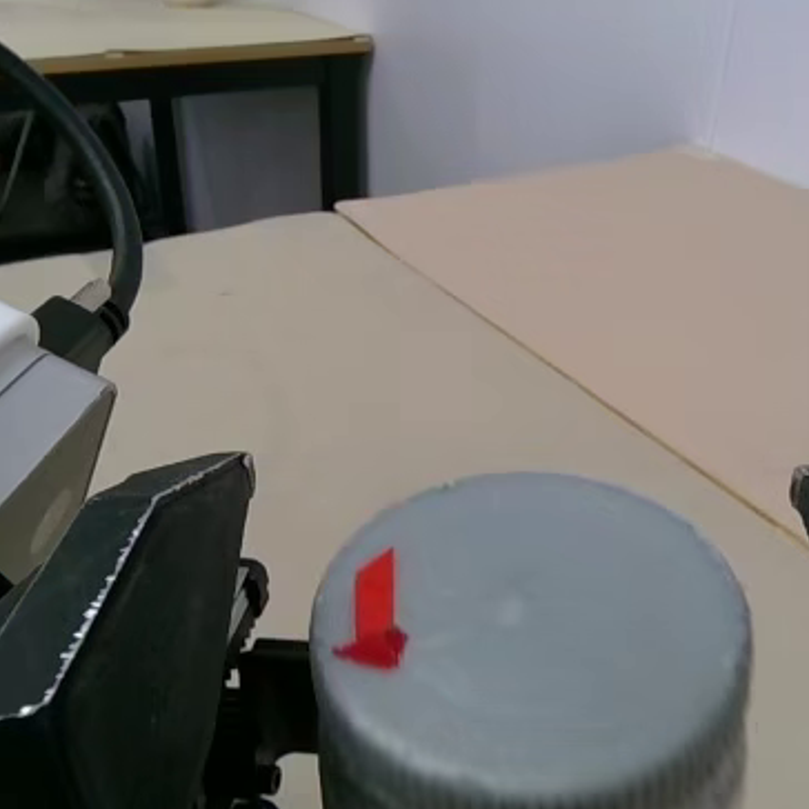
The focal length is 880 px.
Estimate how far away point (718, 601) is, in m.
0.082
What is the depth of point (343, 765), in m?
0.070
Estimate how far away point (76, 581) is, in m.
0.066
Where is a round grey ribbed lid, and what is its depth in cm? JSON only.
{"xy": [563, 696], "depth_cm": 6.8}
